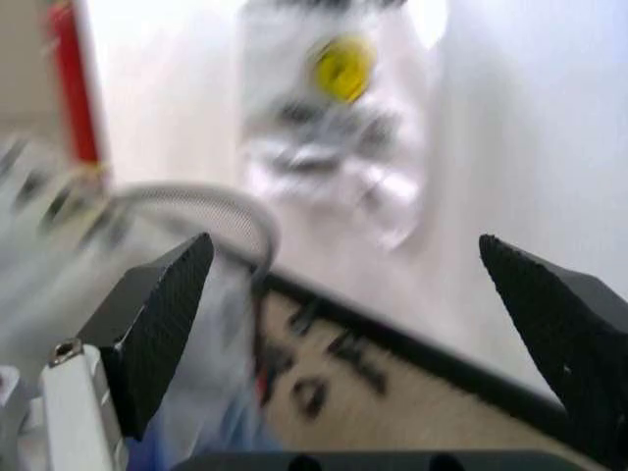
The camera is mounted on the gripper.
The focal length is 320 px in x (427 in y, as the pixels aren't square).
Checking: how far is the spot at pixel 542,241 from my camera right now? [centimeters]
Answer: 42.6cm or so.
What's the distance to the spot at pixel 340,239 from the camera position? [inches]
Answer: Maybe 24.3in.
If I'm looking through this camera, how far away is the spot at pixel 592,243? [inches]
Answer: Around 15.6in.
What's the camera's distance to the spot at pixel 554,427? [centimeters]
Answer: The depth is 46.3cm.
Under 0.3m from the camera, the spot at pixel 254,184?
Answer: no
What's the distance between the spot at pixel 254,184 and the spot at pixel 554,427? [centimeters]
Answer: Just about 62.5cm.
